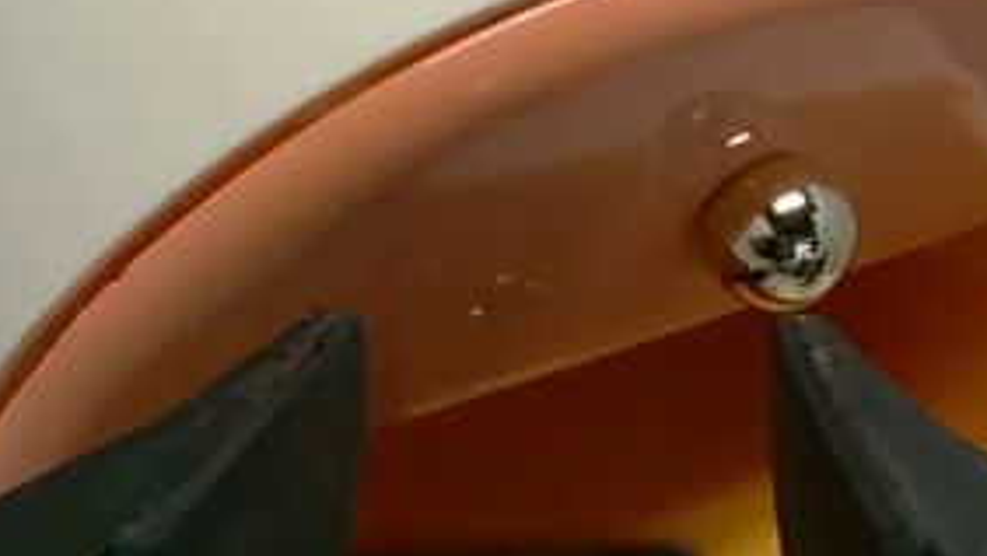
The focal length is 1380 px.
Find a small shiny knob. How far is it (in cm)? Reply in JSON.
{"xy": [782, 225], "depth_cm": 19.8}
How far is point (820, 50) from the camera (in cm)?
18.8
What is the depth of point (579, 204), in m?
0.18
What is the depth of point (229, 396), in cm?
11.4
